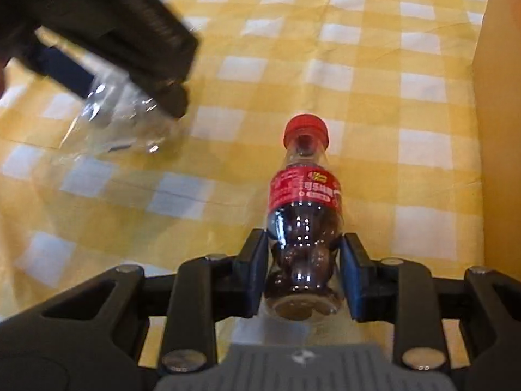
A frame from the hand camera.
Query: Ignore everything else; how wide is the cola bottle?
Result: 0.024 m
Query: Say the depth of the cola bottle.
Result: 0.125 m
